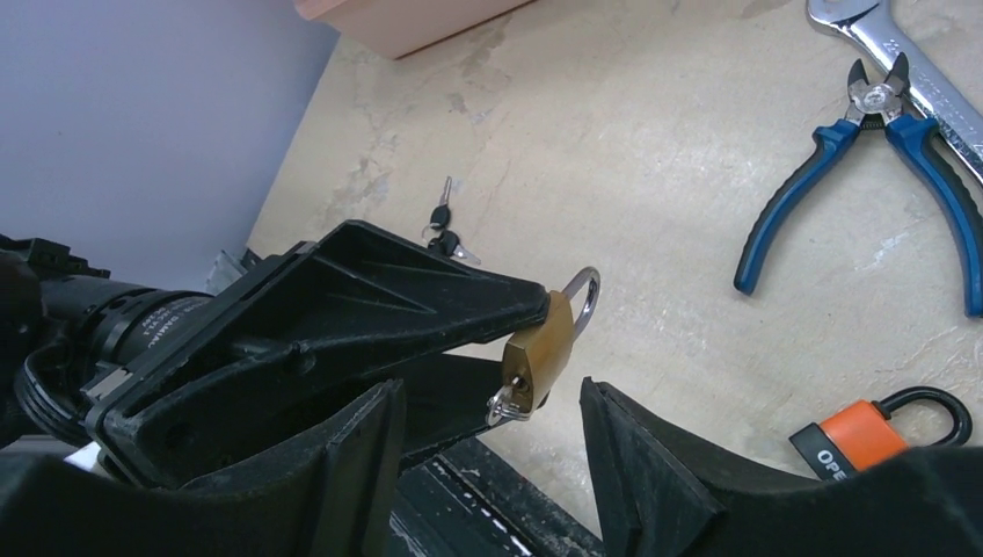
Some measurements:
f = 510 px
### For a person standing where the camera is and facing the same way, which hand, left or right, is nearer to the wrench near (879, 40)?
A. left
B. right
B

### On a round trip from its current spot to the wrench near (879, 40) and back, does the gripper's return leg head left in the camera view?
A. no
B. yes
B

### To touch the pliers near (875, 99) and then the padlock near (540, 345), should the gripper travel to the left or right?
A. left
B. right
A

### To find the padlock near (540, 345) in the image after spotting the pliers near (875, 99), should I look left or right?
A. left
B. right
A

### Counting pixel rows from the top of the image, which of the padlock near (540, 345) or the wrench near (879, 40) has the lower row index?
A. the wrench
B. the padlock
A

### Which direction should the pliers near (875, 99) be pushed, away from the camera or toward the camera, so it ends up the same distance from the lens as the padlock near (540, 345)?
A. toward the camera
B. away from the camera
A

